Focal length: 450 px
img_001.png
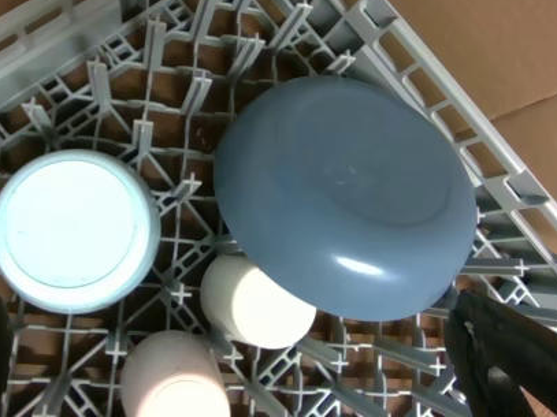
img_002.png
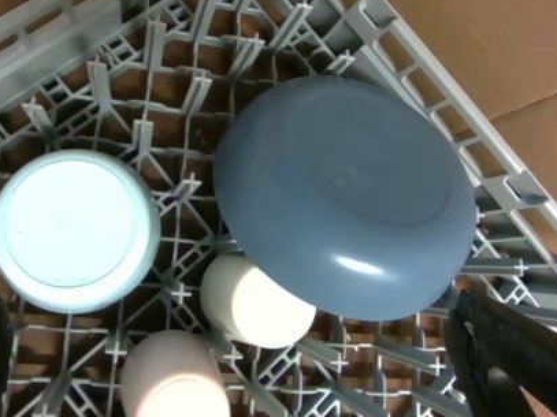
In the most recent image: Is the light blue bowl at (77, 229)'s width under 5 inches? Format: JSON {"estimate": true}
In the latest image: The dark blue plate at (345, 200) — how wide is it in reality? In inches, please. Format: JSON {"estimate_in": 7.1}
